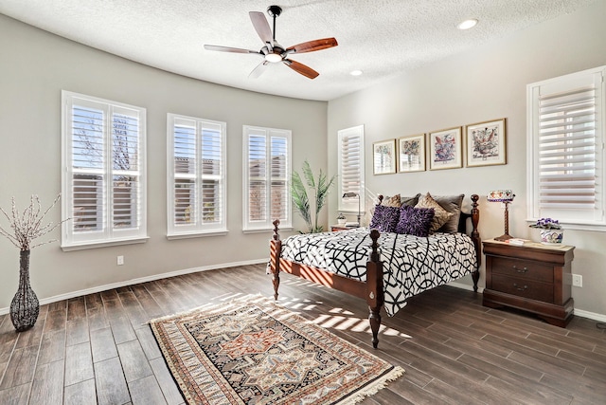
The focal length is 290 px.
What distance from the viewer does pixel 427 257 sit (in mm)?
2898

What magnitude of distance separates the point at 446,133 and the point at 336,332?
10.3ft

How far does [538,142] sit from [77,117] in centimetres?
548

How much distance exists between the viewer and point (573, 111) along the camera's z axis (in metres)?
3.06

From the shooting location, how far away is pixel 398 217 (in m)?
3.84

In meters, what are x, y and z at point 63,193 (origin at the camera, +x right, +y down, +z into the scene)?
(-2.89, -0.11, 3.53)

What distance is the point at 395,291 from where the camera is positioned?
2498mm

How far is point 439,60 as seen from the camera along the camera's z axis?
164 inches

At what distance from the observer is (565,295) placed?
283 cm

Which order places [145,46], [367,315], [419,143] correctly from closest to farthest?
[367,315] < [145,46] < [419,143]

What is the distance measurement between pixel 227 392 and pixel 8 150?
3.46m

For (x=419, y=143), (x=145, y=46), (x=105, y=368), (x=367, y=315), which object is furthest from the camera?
(x=419, y=143)

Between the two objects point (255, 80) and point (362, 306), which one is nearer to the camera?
point (362, 306)

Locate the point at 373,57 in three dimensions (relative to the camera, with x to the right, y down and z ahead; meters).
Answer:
(0.97, -2.00, 4.04)

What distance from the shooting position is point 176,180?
4.57 meters

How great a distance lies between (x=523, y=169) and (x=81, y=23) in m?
5.23

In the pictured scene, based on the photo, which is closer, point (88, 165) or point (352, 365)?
point (352, 365)

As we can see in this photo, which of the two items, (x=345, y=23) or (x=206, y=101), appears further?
(x=206, y=101)

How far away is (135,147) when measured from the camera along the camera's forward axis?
13.7ft

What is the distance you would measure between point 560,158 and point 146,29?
4.77 meters

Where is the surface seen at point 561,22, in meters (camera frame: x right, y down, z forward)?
(2.76, -1.92, 3.12)

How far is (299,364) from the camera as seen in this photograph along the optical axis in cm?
214

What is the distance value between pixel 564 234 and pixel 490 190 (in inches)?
34.8
